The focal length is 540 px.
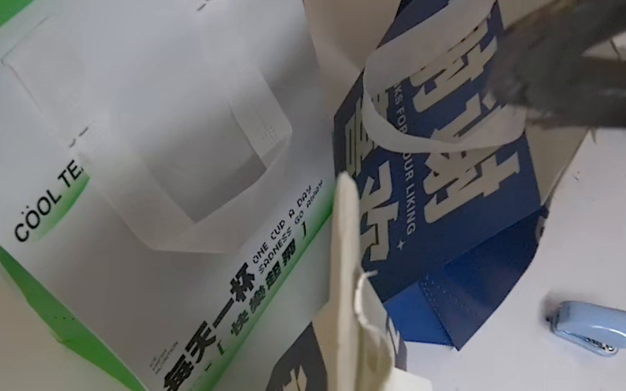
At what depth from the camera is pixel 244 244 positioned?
32.1 centimetres

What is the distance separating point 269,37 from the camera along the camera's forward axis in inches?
11.87

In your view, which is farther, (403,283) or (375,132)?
(375,132)

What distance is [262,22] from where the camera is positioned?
0.973 ft

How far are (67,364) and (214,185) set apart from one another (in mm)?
174

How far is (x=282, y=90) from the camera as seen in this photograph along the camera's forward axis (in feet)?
1.048

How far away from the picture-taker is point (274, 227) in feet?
1.138

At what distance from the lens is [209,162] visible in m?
0.288

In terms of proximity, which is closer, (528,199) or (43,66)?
(43,66)

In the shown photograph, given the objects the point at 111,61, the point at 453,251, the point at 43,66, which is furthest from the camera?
the point at 453,251

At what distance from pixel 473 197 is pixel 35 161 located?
0.668ft

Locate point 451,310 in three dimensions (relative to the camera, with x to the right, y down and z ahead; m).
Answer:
(0.099, 0.078, 0.369)

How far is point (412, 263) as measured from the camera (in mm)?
305

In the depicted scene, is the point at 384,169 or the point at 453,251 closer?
the point at 453,251

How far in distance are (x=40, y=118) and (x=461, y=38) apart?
245 mm

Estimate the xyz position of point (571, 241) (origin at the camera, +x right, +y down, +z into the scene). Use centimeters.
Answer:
(23.3, 4.1, 47.2)

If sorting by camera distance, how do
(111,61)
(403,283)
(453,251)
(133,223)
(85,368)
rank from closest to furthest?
(111,61) < (133,223) < (453,251) < (403,283) < (85,368)

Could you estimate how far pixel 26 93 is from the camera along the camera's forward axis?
0.667 feet

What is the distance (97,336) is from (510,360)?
1.016 ft

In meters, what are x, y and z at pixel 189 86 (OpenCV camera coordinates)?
(-0.058, -0.047, 0.269)

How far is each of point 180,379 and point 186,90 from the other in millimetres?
155

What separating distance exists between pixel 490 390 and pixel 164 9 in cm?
33.0

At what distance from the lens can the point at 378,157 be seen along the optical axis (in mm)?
376
